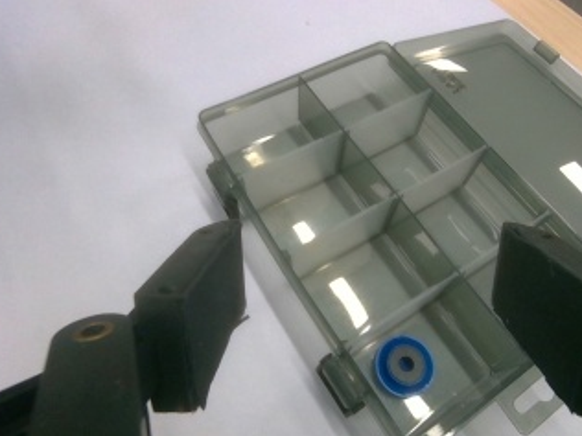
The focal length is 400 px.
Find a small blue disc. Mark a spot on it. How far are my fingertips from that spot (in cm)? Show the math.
Where the fingertips would meet: at (364, 242), depth: about 11.2 cm
Small blue disc: at (402, 359), depth: about 19.8 cm
Ahead = object depth - fingertip depth = 19.8 - 11.2 = 8.6 cm
Right of the fingertips: about 2.6 cm
Down from the fingertips: about 6.3 cm
Straight-line distance = sqrt(ahead^2 + right^2 + down^2) = sqrt(8.6^2 + 2.6^2 + 6.3^2) = 11.0 cm
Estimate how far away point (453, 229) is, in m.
0.239
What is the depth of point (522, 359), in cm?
17.3
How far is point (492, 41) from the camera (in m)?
0.309
